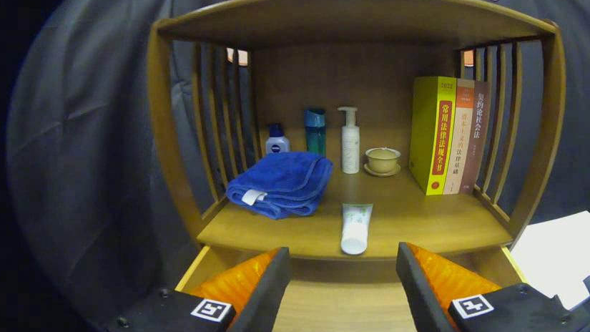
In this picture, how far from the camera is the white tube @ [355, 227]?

Roughly 15.2 in

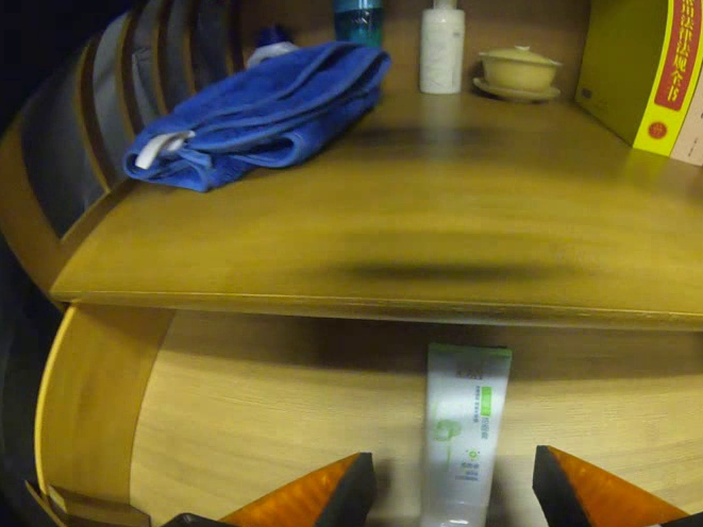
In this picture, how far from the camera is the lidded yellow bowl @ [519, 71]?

Roughly 8.9 in

